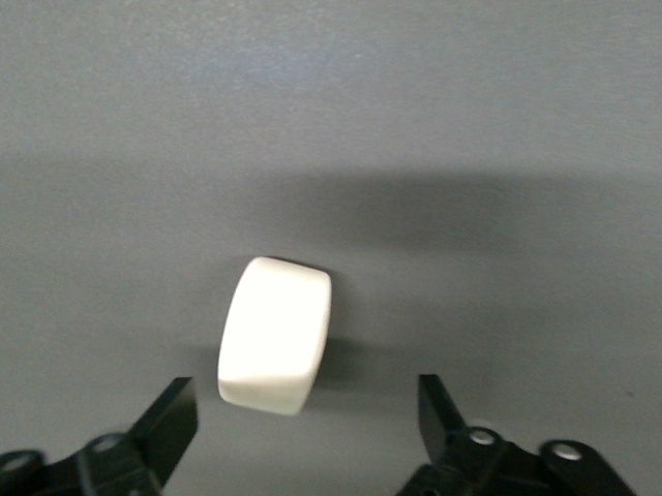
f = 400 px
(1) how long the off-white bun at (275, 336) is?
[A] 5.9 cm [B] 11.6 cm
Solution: A
